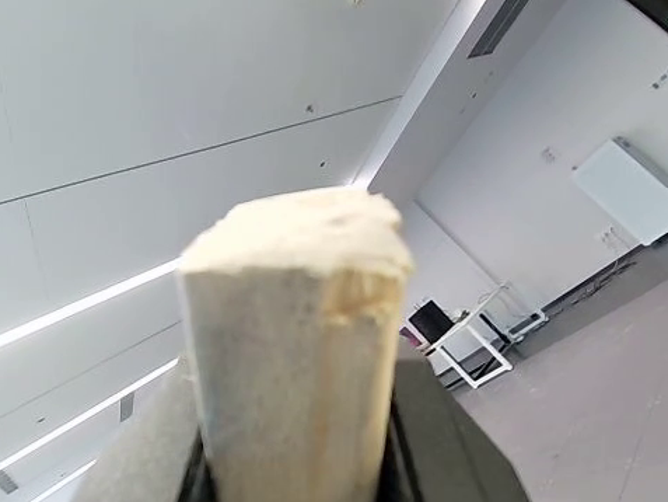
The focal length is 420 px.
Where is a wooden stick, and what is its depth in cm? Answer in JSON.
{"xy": [291, 285], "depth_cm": 5.3}
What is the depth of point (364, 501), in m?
0.064
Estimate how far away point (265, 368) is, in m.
0.056
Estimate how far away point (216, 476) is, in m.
0.062
